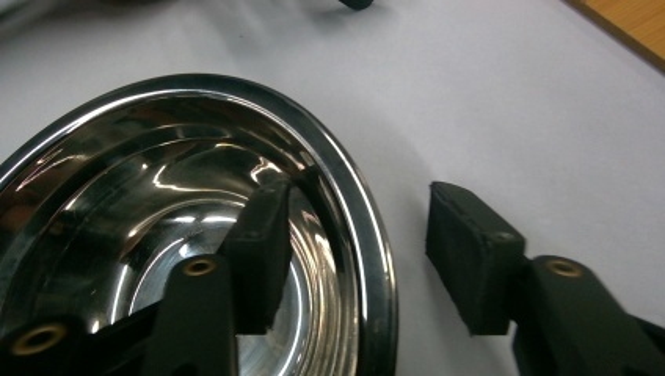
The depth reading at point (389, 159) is 13 cm.
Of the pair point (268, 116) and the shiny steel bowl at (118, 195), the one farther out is the shiny steel bowl at (118, 195).
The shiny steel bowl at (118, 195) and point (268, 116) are 8 cm apart.
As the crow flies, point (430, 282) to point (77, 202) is 13 cm.
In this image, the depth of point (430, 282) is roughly 11 cm.
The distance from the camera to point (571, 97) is 12 cm.
